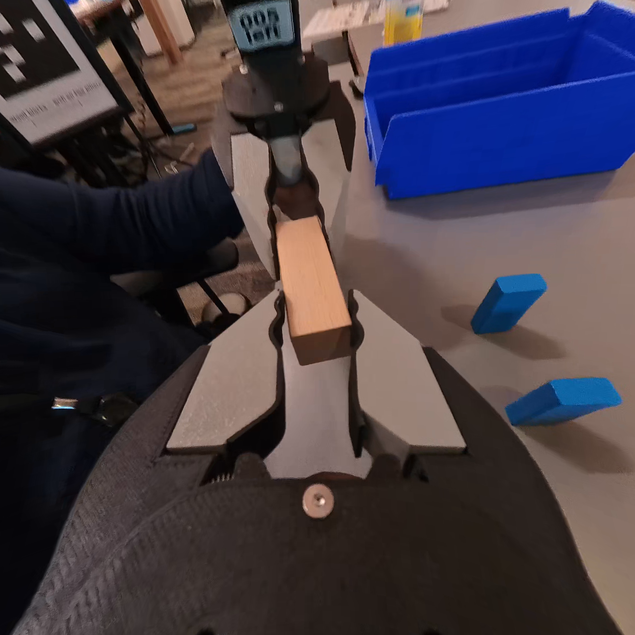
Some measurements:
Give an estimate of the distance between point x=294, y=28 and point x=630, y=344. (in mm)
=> 337
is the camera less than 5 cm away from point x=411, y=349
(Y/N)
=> N
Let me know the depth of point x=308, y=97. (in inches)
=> 6.9
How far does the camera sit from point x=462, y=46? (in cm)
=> 36.6
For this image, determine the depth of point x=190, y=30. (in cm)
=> 407.8
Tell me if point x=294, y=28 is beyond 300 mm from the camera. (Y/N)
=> N
